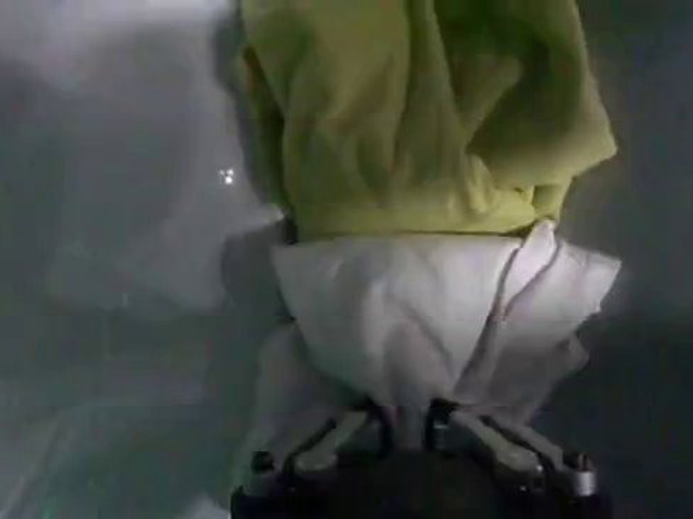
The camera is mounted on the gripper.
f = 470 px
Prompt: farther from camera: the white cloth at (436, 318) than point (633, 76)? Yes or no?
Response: No.

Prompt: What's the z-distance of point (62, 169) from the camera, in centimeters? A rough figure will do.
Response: Point (62, 169) sits about 15 cm away.

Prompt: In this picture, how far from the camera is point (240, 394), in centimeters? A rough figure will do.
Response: Maybe 17 cm.

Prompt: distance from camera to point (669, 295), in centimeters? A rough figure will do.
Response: It's about 19 cm away.

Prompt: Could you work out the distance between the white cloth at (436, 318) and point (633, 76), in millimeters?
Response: It's about 141 mm.

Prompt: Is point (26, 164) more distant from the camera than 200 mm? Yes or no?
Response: No.

